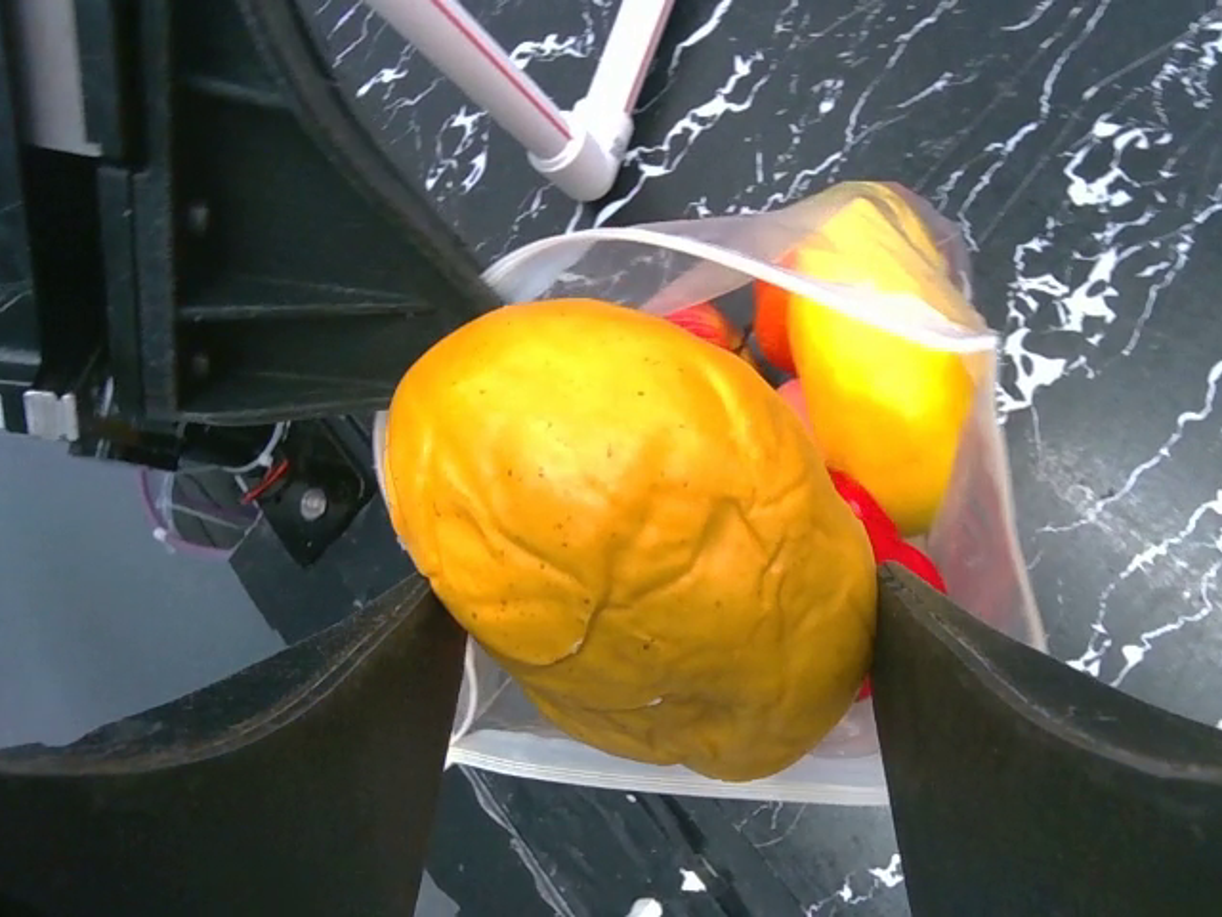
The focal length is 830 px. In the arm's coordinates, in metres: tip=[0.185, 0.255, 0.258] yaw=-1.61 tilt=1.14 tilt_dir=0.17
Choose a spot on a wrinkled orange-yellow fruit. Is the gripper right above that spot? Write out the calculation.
Wrinkled orange-yellow fruit: pixel (629, 526)
Where the gripper would land: (633, 564)
Gap right in the image ~ 0.018 m
Gap up in the image ~ 0.001 m
Image right, in the arm's axes = (cos(yaw), sin(yaw)) = (cos(-1.61), sin(-1.61)) = (-0.039, -0.999)
Image up, in the arm's axes = (-sin(yaw), cos(yaw)) = (0.999, -0.039)
Move = gap right * image right + gap up * image up = 0.018 * (-0.039, -0.999) + 0.001 * (0.999, -0.039) = (0.000, -0.018) m
Goal = tip + move = (0.185, 0.255) + (0.000, -0.018) = (0.185, 0.237) m
Distance to move = sqrt(0.000**2 + (-0.018)**2) = 0.018 m
Lined up (within 0.02 m)? 0.018 < 0.02, so yes
